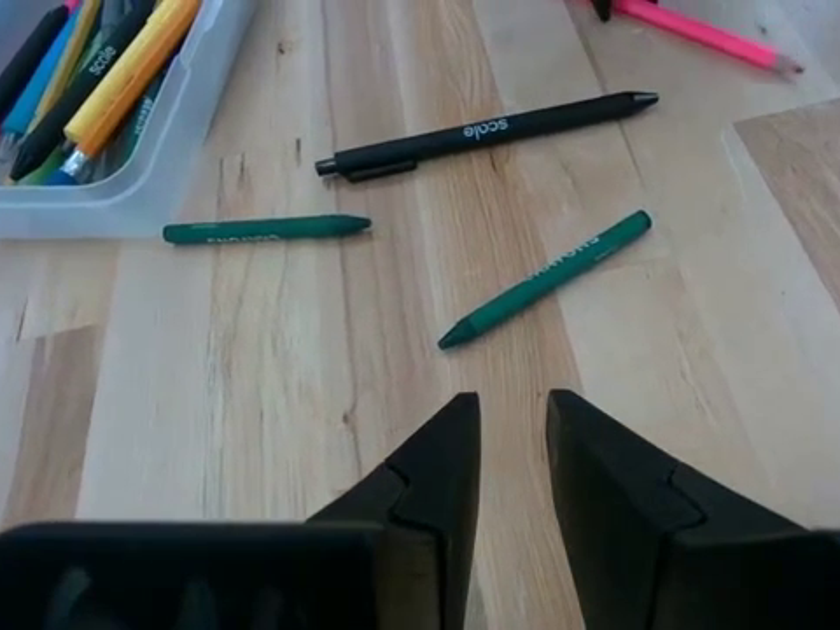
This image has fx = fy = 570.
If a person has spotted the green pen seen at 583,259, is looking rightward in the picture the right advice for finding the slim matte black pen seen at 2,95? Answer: no
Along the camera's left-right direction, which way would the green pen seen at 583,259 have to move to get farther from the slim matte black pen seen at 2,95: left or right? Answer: right
